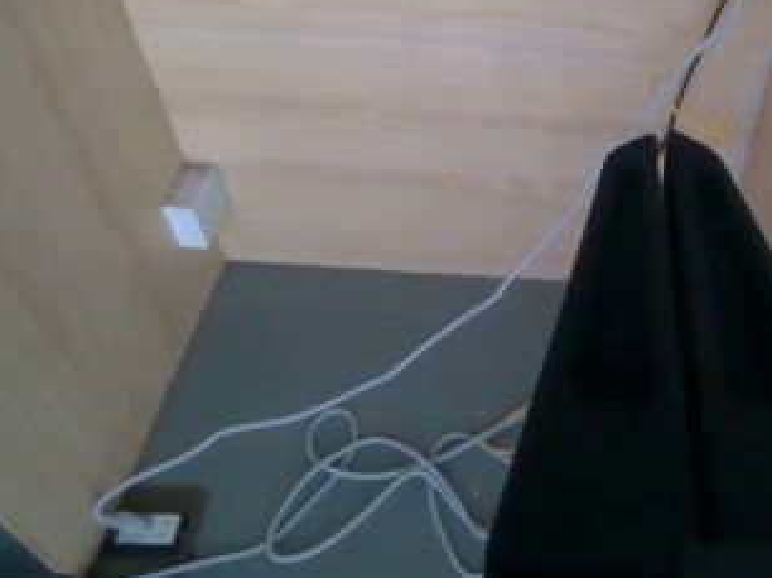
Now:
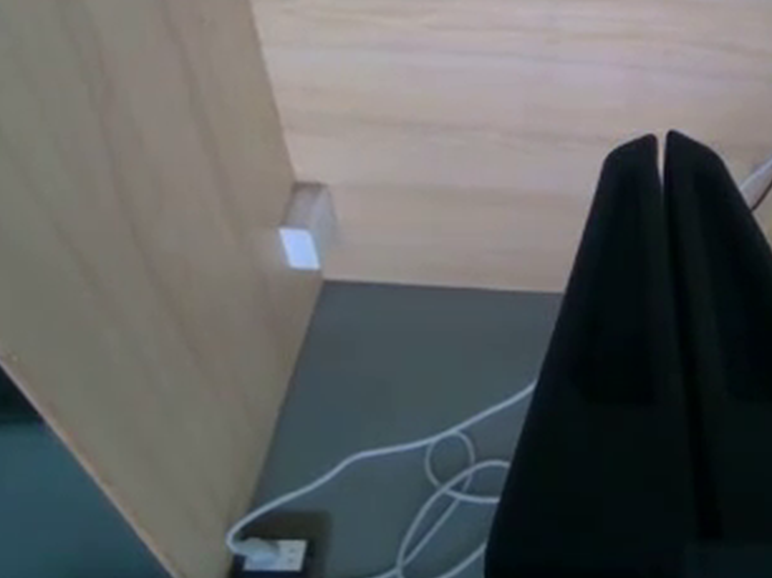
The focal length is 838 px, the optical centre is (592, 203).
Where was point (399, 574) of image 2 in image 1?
[269, 548]
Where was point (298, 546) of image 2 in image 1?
[172, 520]
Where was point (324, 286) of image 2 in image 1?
[226, 267]
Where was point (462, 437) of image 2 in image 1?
[346, 414]
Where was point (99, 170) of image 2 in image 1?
out of view
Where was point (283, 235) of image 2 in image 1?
[168, 215]
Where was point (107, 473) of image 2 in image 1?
out of view
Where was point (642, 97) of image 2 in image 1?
[514, 76]
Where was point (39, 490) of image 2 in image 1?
out of view
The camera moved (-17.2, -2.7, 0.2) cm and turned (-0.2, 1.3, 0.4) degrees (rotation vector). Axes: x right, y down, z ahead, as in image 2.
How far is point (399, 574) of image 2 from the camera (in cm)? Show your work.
Same point in image 1: (269, 548)
Lens distortion: small
Corrected for the turn = (269, 548) rotated by (0.2, -1.3, -0.4) degrees = (250, 550)
Shift in x = 250 − 399 = -149 px
Pixels from centre = 250 − 592 = -342 px
Depth = (focal length × move right − pixels from centre × move ahead) ÷ shift = (838 × (-17.2) − (-342) × 0.2) ÷ (-149) = (-14413.6 − (-68.4)) ÷ (-149) = -14345.2 ÷ (-149) = 96.3 cm
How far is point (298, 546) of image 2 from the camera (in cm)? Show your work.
Same point in image 1: (172, 520)
Lens distortion: small
Corrected for the turn = (172, 520) rotated by (0.2, -1.3, -0.4) degrees = (151, 523)
Shift in x = 151 − 298 = -147 px
Pixels from centre = 151 − 592 = -441 px
Depth = (focal length × move right − pixels from centre × move ahead) ÷ shift = (838 × (-17.2) − (-441) × 0.2) ÷ (-147) = (-14413.6 − (-88.2)) ÷ (-147) = -14325.4 ÷ (-147) = 97.5 cm
